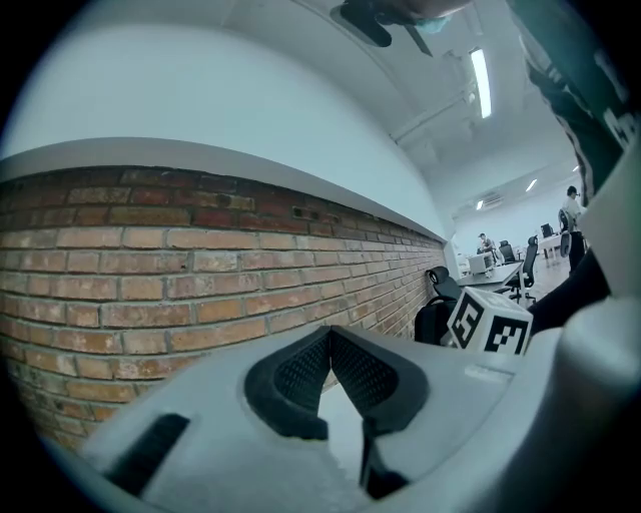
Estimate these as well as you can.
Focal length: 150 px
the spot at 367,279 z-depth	69 centimeters
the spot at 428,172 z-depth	272 centimeters
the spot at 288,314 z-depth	41 centimeters
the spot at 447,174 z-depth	245 centimeters
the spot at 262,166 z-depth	35 centimeters
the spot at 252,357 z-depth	6 centimeters
